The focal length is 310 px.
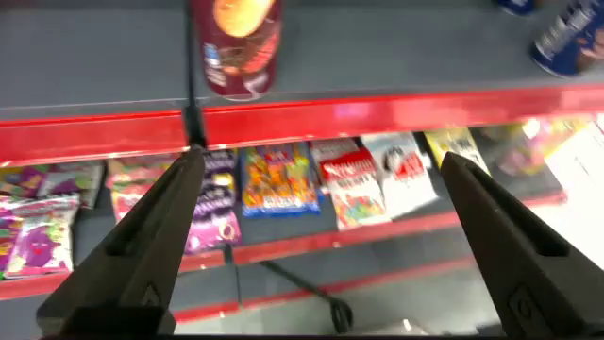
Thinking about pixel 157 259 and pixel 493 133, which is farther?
pixel 493 133

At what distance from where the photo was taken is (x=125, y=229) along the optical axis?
0.084m

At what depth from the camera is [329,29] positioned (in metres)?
0.334

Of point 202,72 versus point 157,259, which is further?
point 202,72

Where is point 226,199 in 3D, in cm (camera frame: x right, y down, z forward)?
(-15.2, 5.0, 62.3)

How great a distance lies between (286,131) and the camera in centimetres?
28.3

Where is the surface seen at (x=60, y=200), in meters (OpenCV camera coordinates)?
(-0.440, 0.047, 0.559)

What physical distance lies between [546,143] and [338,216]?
1.818ft

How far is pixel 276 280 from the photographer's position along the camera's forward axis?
41.80 inches

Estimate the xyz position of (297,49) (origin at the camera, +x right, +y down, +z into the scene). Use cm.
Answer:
(-0.4, -12.5, 30.7)

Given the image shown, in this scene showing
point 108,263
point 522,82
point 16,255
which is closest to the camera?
point 108,263

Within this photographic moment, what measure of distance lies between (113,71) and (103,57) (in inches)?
0.86

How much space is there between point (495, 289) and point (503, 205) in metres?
0.026

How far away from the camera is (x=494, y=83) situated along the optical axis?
1.068 ft

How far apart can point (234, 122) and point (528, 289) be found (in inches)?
9.15

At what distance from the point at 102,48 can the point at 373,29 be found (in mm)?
273

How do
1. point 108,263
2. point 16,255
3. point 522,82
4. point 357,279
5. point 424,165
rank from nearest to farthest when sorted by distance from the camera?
point 108,263 < point 522,82 < point 16,255 < point 424,165 < point 357,279

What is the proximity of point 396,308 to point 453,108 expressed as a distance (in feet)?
3.446

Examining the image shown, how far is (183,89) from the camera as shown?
10.23 inches

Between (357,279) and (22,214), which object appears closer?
(22,214)

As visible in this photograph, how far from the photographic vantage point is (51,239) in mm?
541

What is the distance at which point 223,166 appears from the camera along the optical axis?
2.133ft

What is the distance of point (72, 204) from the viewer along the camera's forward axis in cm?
55.9
